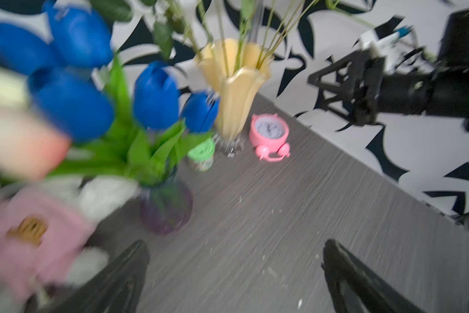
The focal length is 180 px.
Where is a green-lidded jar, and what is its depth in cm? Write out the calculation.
Pixel: (200, 156)
Endpoints: (190, 165), (214, 150)
Size in pixels = √((214 − 190)² + (165 − 150)²) = 28 px
Actual size ≈ 6.3 cm
Distance from the camera = focal length × actual size / size in pixels = 180 × 6.3 / 28 = 40.5 cm
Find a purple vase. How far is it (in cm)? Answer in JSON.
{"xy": [164, 200], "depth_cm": 28.4}
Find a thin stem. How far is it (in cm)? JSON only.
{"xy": [268, 21], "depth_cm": 56.7}
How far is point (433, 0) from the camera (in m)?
0.34
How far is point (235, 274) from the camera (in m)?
0.31
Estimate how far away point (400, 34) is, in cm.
29.9
